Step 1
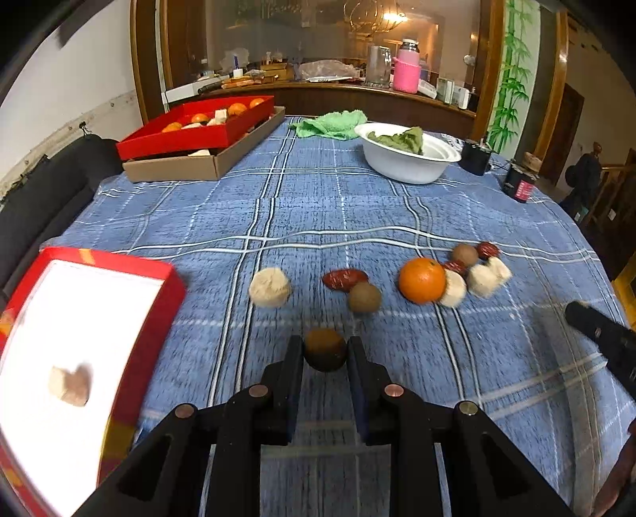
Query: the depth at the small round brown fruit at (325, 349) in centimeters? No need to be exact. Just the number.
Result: 11
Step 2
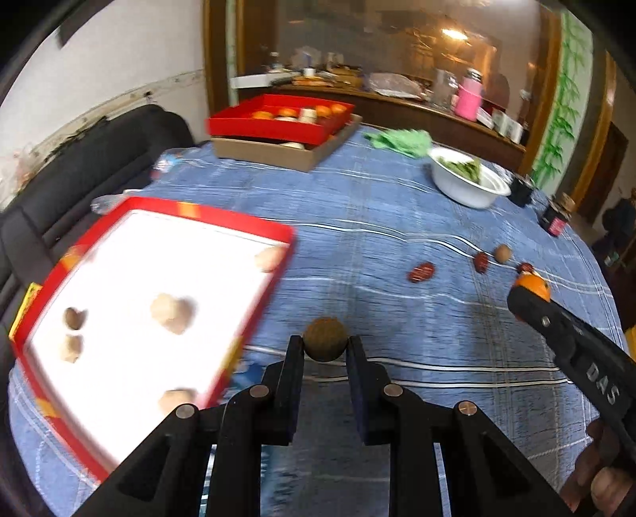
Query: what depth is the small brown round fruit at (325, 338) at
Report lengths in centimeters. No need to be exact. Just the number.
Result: 11
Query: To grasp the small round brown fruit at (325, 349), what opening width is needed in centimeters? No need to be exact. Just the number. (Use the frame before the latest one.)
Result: 2
